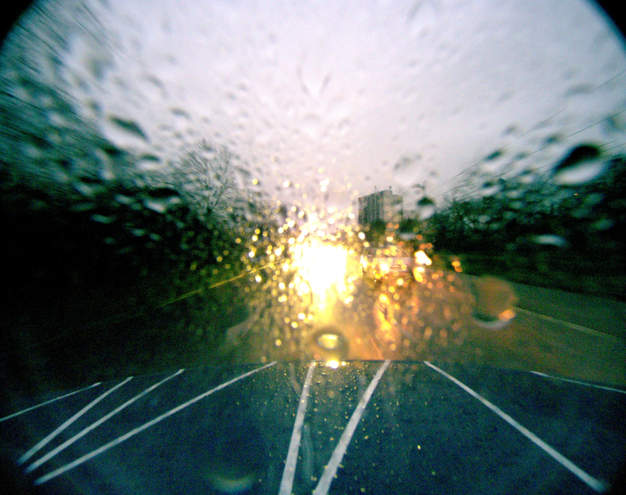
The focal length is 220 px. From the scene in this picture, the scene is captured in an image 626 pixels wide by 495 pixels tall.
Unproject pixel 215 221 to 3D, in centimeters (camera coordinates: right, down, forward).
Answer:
(-1096, -321, 2433)

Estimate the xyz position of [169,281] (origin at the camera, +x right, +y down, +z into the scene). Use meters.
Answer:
(-6.80, 1.47, 10.34)

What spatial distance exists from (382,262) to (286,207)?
27.8 meters

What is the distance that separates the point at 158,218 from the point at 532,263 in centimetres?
2714

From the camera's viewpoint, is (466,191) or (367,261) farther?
(466,191)

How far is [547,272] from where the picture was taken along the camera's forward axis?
1083 centimetres

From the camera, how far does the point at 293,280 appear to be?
11148 mm

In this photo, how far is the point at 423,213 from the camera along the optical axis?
41.3 metres

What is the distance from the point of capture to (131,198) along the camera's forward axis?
13.7 metres

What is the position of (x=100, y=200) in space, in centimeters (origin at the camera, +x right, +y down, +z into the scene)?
(-1187, -272, 1223)

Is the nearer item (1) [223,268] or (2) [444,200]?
(1) [223,268]

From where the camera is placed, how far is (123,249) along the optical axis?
11.9 metres

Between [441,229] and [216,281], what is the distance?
61.9m

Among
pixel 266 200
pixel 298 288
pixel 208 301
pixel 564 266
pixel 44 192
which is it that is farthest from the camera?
pixel 266 200

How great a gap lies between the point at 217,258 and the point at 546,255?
40.5m

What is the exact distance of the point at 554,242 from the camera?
3223cm

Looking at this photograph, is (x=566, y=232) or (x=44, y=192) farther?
(x=566, y=232)

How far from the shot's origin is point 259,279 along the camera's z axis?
12518mm

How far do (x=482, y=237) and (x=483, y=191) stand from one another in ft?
148

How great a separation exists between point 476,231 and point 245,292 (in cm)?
6159

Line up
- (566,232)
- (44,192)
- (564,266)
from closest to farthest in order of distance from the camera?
(44,192), (564,266), (566,232)

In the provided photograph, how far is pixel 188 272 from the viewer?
12.6 m

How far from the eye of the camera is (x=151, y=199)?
14.5 metres
